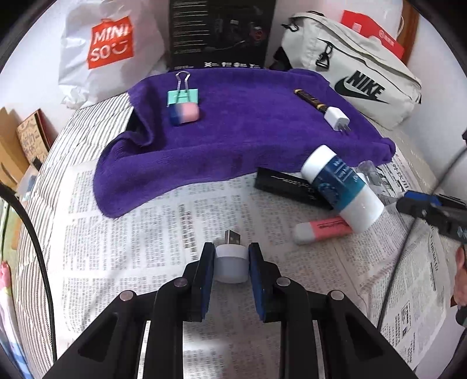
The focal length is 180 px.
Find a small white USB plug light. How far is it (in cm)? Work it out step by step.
Location: (230, 263)
Opposite edges: (214, 256), (248, 257)
Apparent span = √((248 − 214)² + (257 − 256)²) = 34 px
Actual span ≈ 2.0 cm
Depth = focal length × actual span / apparent span = 180 × 2.0 / 34 = 10.6 cm
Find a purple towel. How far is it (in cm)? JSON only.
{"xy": [233, 122], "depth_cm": 20.2}
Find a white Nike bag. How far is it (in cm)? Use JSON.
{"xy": [359, 78], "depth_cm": 23.3}
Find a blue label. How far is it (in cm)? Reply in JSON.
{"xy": [341, 186], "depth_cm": 11.9}
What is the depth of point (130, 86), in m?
0.25
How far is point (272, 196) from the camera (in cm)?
15.8
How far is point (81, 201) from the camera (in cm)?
13.6
